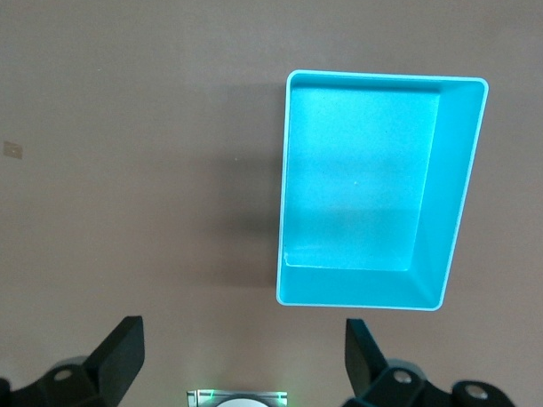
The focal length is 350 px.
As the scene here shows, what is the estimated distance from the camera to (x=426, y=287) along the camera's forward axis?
1.737ft

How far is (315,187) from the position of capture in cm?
54.8

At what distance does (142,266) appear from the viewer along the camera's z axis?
592mm

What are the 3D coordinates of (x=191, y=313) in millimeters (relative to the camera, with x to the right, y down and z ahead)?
(-144, 198, 619)

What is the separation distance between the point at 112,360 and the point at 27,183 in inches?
21.83

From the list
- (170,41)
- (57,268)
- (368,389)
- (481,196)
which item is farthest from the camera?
(57,268)

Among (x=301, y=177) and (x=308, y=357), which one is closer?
(x=301, y=177)

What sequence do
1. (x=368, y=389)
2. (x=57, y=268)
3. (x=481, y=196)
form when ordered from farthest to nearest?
(x=57, y=268), (x=481, y=196), (x=368, y=389)

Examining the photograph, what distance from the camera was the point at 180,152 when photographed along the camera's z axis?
532mm

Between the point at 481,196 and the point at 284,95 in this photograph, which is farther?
the point at 481,196

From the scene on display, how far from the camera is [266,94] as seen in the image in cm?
50.5

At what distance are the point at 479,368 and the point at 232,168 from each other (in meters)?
0.596

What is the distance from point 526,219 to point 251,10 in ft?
1.771

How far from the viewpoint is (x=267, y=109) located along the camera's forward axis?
1.679 feet

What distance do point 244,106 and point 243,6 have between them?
13.4 centimetres

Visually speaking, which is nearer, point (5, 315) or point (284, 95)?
point (284, 95)

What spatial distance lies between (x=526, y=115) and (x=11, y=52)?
2.504 feet

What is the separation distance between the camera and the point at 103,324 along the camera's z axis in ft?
2.066

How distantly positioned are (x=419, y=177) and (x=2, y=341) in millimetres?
807

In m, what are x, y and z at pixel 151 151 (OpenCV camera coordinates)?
(-0.186, -0.081, 0.532)

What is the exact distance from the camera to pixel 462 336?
0.628 meters

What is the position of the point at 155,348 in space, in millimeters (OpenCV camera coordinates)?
(-219, 274, 644)

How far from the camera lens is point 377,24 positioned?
476mm
